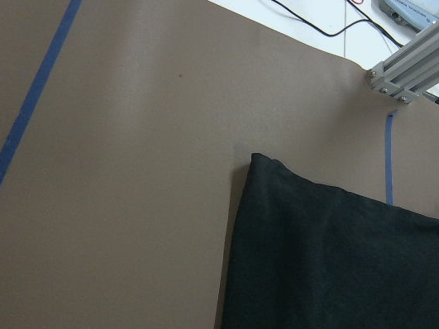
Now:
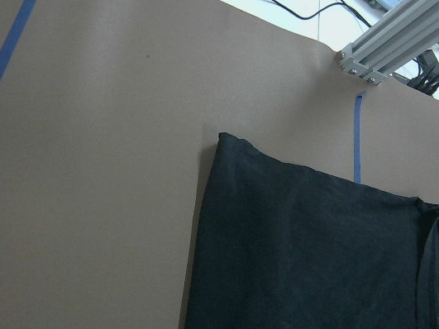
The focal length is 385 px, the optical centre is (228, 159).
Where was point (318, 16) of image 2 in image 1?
[344, 32]
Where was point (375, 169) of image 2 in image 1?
[408, 191]
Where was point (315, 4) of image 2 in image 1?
[341, 21]
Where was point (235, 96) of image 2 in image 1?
[266, 115]
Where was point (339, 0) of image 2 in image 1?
[365, 17]
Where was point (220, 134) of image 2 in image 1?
[253, 154]
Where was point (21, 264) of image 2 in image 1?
[57, 287]
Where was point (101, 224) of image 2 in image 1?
[135, 246]
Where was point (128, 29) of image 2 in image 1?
[162, 48]
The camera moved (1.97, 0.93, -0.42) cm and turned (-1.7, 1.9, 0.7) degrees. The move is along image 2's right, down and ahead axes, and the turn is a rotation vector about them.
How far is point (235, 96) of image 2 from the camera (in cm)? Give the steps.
In image 1: (266, 115)
Lens distortion: small
Without the rotation = (266, 115) rotated by (1.7, -1.9, -0.7) degrees = (253, 103)
Disparity in x = 253 − 235 = 18 px
Pixels from centre = 253 − 228 = 25 px
Depth = (focal length × move right − pixels from centre × move ahead) / disparity = (385 × 1.97 − 25 × (-0.42)) / 18 = (758.45 − (-10.5)) / 18 = 768.95 / 18 = 42.7 cm
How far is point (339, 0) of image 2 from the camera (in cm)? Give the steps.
In image 1: (365, 17)
Lens distortion: small
Without the rotation = (365, 17) rotated by (1.7, -1.9, -0.7) degrees = (350, 4)
Disparity in x = 350 − 339 = 11 px
Pixels from centre = 350 − 228 = 122 px
Depth = (focal length × move right − pixels from centre × move ahead) / disparity = (385 × 1.97 − 122 × (-0.42)) / 11 = (758.45 − (-51.24)) / 11 = 809.69 / 11 = 73.6 cm
